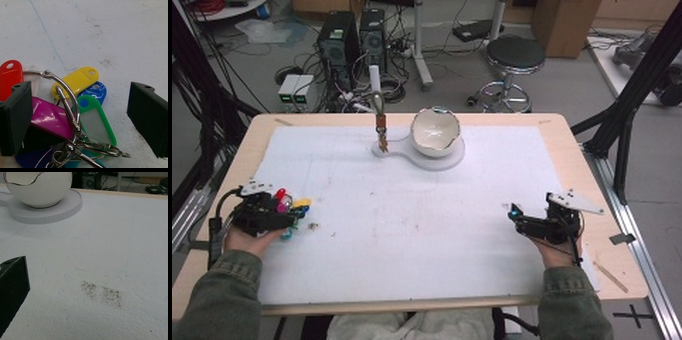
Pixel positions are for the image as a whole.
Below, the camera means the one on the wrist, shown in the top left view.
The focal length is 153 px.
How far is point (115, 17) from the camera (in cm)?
19.6
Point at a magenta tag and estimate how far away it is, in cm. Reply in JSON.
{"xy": [48, 117], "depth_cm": 10.6}
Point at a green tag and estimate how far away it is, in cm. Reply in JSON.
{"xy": [96, 121], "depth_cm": 11.5}
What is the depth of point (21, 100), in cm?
7.6
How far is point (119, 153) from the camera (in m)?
0.11
